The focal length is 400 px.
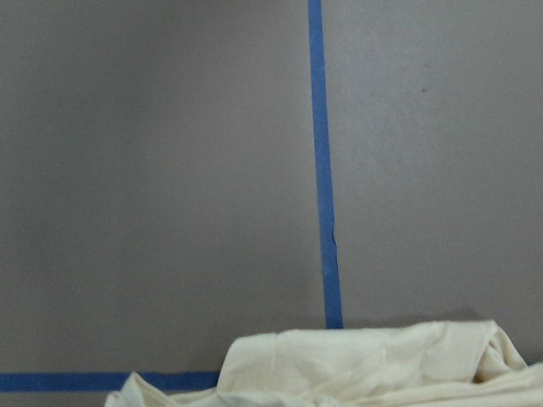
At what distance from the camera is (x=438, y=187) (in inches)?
10.30

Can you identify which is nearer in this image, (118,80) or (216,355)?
(216,355)

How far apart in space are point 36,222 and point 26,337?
0.067m

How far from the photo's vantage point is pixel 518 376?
0.218 meters

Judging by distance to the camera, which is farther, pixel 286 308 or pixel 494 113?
pixel 494 113

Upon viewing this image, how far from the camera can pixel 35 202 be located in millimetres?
251

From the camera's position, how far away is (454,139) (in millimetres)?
272

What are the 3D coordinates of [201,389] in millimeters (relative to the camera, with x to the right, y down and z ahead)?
(-39, 104, 225)

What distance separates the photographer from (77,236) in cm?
24.6

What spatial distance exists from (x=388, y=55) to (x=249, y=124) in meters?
0.113

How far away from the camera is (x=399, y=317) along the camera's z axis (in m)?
0.239

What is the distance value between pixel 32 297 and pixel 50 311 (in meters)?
0.014

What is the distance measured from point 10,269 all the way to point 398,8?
1.038 ft

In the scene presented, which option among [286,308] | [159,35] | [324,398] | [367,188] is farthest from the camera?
[159,35]

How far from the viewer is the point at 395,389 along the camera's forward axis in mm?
217

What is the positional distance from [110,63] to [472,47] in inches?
10.20

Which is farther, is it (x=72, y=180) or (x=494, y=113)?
(x=494, y=113)

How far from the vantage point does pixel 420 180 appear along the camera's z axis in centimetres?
26.3

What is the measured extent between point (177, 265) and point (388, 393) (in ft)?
0.451

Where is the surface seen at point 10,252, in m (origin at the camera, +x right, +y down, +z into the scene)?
(-0.156, 0.030, 0.242)

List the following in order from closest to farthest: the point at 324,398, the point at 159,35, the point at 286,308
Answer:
the point at 324,398 → the point at 286,308 → the point at 159,35

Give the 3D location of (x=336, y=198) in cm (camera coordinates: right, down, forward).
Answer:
(4.2, -0.3, 25.8)

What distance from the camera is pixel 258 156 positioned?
26.4 centimetres
